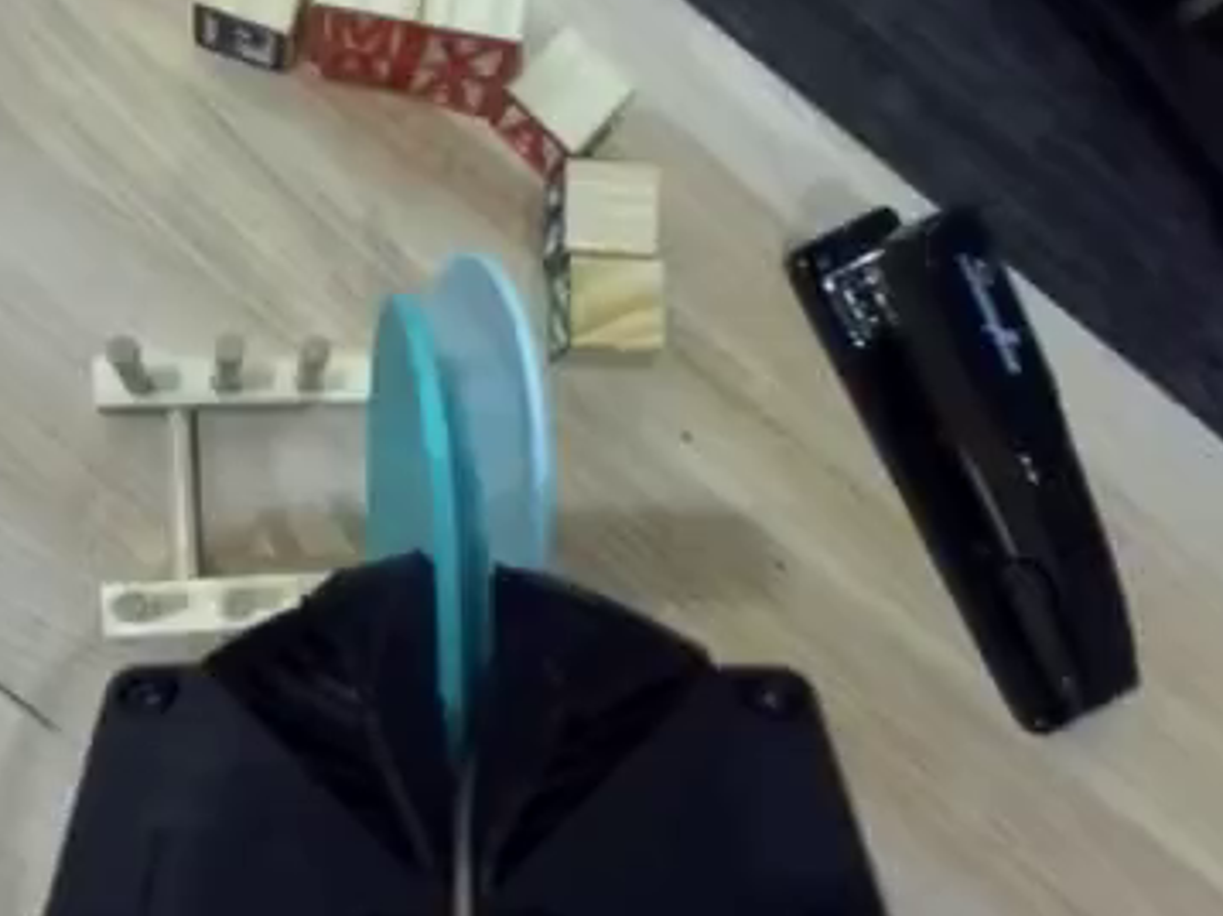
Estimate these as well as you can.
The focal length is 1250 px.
> how wide would u say the black stapler at (907, 292) is
Measure in centimeters. Digits only.
5.8
> How long would the black stapler at (907, 292) be if I held it up to a ruler (centimeters)? Digits only.
17.6
